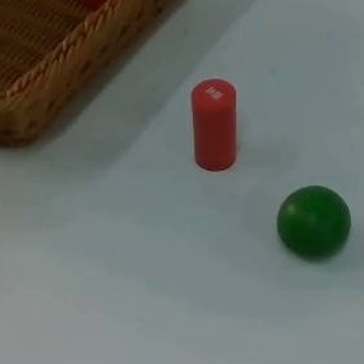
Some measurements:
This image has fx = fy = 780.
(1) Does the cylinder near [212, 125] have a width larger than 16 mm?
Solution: Yes
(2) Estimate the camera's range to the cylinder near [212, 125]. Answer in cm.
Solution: The depth is 49.8 cm.
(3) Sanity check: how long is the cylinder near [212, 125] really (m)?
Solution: Roughly 0.064 m.
